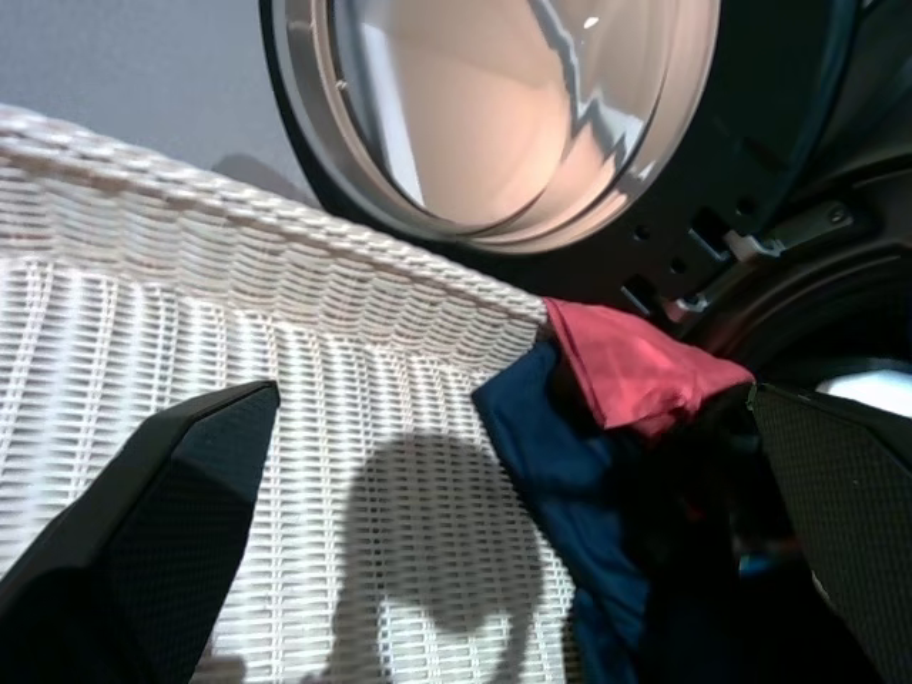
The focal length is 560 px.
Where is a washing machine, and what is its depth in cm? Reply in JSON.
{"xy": [691, 164], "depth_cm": 34.1}
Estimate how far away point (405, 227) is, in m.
0.41
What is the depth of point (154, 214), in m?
0.25
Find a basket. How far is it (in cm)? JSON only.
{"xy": [163, 281], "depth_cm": 27.5}
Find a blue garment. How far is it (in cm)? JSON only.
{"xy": [565, 473], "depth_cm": 35.2}
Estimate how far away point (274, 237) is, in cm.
27.4
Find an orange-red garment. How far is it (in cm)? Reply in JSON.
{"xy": [644, 381], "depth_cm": 34.6}
